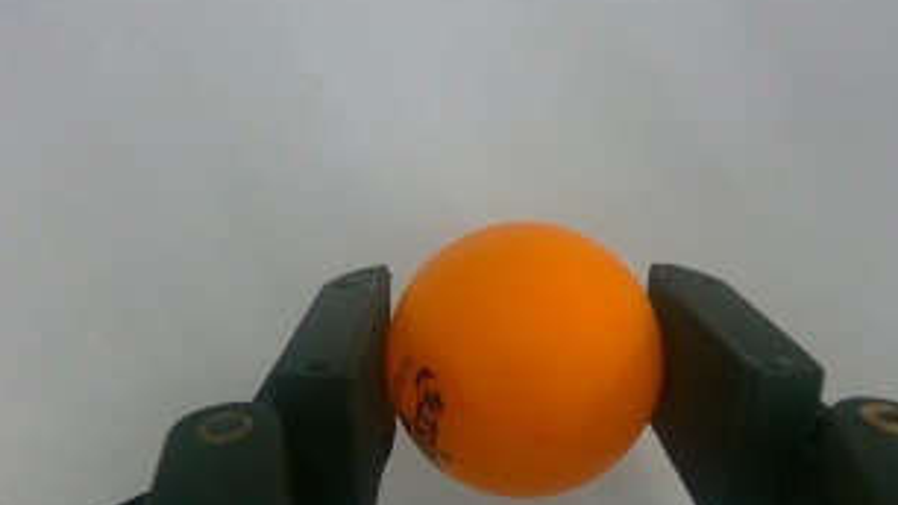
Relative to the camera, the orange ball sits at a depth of eight centimetres.
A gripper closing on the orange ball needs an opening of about four centimetres.
